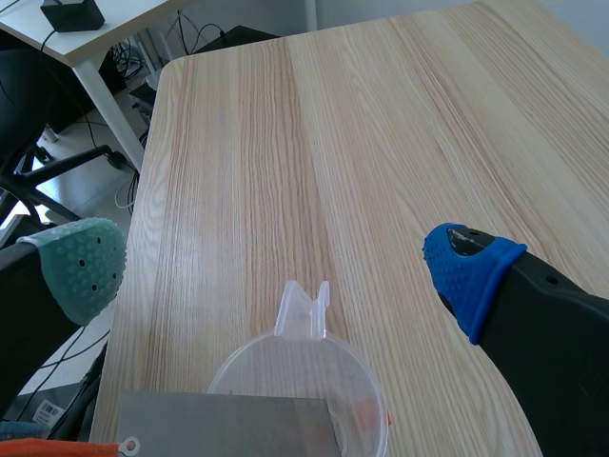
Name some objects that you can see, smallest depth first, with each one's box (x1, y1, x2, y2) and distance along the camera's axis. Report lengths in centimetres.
- clear plastic bowl: [208, 281, 388, 457], 29.2 cm
- white desk: [0, 0, 189, 169], 76.2 cm
- black office chair: [0, 50, 117, 224], 110.9 cm
- black box: [194, 26, 278, 53], 114.2 cm

